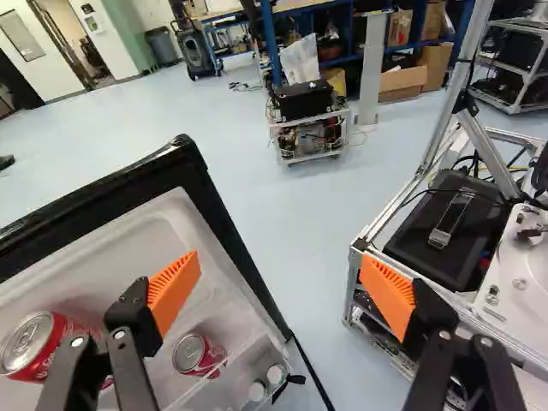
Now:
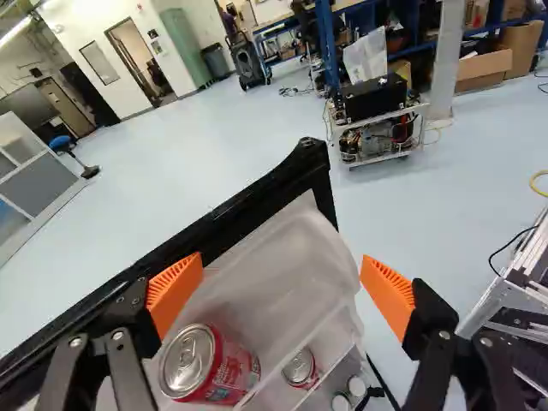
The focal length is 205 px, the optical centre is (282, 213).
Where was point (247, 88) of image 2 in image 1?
[196, 78]
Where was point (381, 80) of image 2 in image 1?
[311, 84]
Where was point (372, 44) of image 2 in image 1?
[304, 49]
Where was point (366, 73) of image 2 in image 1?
[301, 76]
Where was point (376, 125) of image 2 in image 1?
[310, 125]
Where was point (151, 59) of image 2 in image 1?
[85, 36]
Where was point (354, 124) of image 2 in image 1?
[288, 123]
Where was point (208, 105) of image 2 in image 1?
[151, 93]
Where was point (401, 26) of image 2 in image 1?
[337, 36]
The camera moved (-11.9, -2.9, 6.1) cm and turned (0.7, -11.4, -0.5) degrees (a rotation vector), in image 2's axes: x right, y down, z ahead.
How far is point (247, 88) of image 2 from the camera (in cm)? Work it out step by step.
Match in image 1: (196, 78)
Lens distortion: small
Corrected for the turn = (196, 78) rotated by (-0.7, 11.4, 0.5) degrees = (242, 89)
Shift in x = 242 - 247 = -5 px, too small to triangulate
Estimated depth: about 450.3 cm
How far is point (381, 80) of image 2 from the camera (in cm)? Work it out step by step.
Match in image 1: (311, 84)
Lens distortion: small
Corrected for the turn = (311, 84) rotated by (-0.7, 11.4, 0.5) degrees = (355, 82)
Shift in x = 355 - 381 = -26 px
Pixels from centre = 355 - 282 = 73 px
Depth = (focal length * move right - pixels from centre * move ahead) / shift = (205 * (-11.9) - 73 * 6.1) / (-26) = (-2439.5 - 445.3) / (-26) = -2884.8 / (-26) = 111.0 cm
